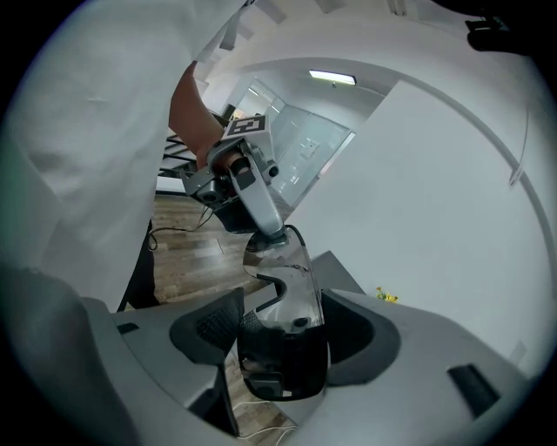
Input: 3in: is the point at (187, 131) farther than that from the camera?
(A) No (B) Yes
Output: (B)
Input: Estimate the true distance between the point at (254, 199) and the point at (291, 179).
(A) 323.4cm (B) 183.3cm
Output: (A)
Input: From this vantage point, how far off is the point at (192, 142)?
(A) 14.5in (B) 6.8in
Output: (B)
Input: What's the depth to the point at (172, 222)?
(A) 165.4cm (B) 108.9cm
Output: (B)
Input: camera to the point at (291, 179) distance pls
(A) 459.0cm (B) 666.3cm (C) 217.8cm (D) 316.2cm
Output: (D)
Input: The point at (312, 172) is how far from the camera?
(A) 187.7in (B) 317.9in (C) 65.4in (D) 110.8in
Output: (D)
